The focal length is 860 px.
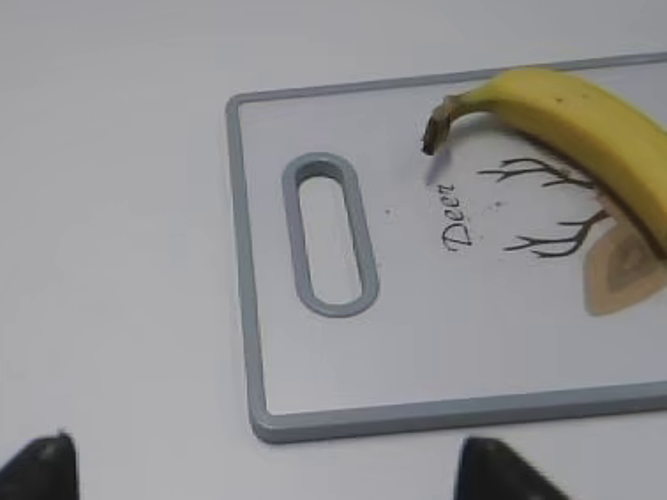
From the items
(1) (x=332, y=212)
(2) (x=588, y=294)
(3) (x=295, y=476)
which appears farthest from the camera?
(1) (x=332, y=212)

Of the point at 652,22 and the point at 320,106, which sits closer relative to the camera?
the point at 320,106

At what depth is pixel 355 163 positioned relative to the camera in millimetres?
476

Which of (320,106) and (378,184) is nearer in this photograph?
(378,184)

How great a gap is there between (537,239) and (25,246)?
0.857ft

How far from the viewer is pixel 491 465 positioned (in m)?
0.108

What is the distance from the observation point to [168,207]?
461 mm

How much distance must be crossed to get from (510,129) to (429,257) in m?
0.105

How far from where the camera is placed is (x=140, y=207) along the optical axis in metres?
0.461

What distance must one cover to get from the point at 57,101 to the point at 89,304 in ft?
0.532

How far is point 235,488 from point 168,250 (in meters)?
0.138

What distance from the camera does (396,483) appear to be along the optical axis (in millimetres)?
360

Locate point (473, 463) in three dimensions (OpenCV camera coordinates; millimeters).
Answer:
(17, 27, 110)

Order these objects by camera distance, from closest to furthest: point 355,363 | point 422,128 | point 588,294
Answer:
point 355,363 → point 588,294 → point 422,128

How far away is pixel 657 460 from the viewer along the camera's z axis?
371 millimetres

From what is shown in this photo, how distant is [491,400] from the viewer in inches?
14.99

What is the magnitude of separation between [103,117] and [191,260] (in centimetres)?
12.9

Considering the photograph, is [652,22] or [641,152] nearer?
[641,152]

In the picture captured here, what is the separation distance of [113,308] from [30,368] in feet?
0.160

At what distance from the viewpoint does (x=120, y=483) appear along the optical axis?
35.6 centimetres

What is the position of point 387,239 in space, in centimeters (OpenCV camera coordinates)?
(2.7, -0.5, 44.0)

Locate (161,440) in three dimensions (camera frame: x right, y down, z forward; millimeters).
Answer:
(-75, 83, 369)

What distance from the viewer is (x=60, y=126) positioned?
50.4 cm
